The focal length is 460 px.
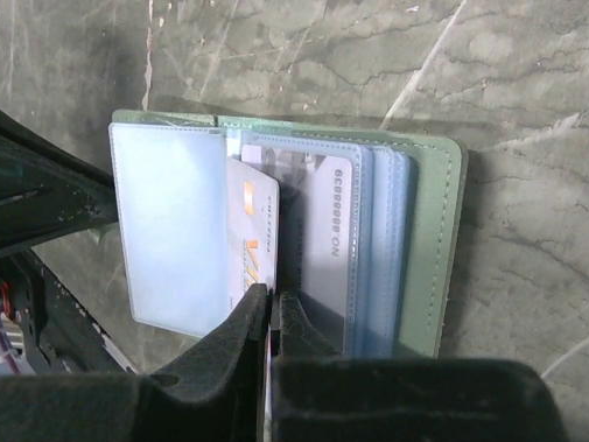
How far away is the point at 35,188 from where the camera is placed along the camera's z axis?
0.21 meters

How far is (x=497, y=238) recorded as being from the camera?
0.383 ft

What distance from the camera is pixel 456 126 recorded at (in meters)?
0.12

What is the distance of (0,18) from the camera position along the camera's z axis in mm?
331

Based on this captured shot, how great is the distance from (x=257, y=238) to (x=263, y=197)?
0.052 feet

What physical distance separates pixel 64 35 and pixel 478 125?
0.25m

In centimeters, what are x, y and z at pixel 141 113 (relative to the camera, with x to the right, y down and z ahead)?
(-6.8, -4.7, 20.4)

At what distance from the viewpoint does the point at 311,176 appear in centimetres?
13.4

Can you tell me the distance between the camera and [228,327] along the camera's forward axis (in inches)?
4.21

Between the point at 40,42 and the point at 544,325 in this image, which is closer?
the point at 544,325

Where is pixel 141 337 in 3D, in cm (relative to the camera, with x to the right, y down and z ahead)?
(-9.0, 6.8, 26.5)

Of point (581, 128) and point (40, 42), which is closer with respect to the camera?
point (581, 128)

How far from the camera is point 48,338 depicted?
1.236ft

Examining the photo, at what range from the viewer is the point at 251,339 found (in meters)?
0.10

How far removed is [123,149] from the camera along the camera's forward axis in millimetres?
192

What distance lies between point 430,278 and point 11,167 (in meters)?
0.19

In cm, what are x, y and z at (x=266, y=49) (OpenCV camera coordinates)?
(-1.0, -5.9, 16.1)

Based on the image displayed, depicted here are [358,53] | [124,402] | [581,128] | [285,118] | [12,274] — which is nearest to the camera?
[124,402]

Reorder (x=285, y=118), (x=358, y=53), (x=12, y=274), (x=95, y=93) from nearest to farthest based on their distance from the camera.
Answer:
1. (x=358, y=53)
2. (x=285, y=118)
3. (x=95, y=93)
4. (x=12, y=274)

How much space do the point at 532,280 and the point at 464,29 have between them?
6.4 cm

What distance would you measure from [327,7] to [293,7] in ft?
0.05

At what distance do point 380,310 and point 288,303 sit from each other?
1.04 inches
